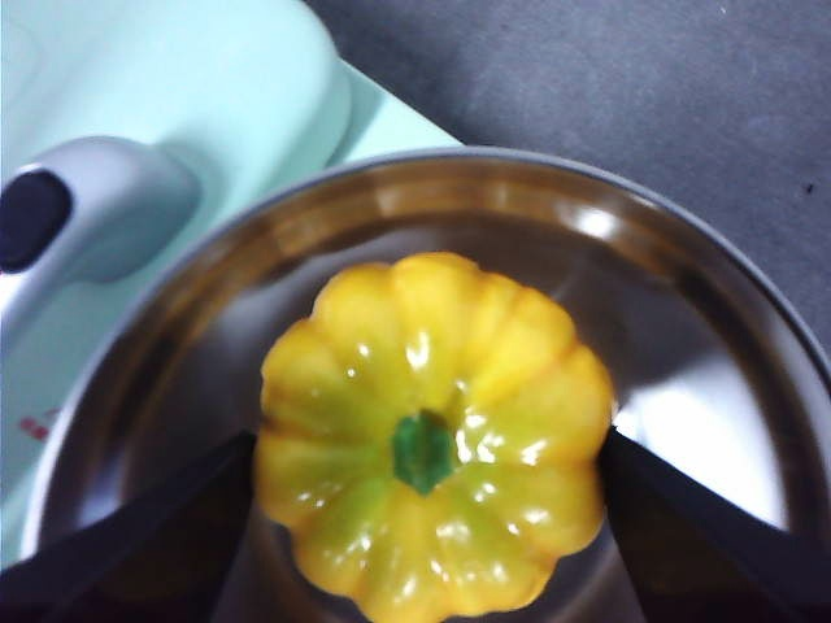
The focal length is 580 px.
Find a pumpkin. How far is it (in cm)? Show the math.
Position in the image: (431, 435)
Endpoints: (262, 424), (596, 453)
Apparent span = √((596 − 262)² + (453 − 424)²) = 335 px
Real span ≈ 6.0 cm
Depth = focal length × real span ÷ apparent span = 580 × 6.0 ÷ 335 = 10.4 cm
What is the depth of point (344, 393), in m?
0.103
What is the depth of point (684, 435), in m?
0.138
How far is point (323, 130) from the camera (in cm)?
18.5
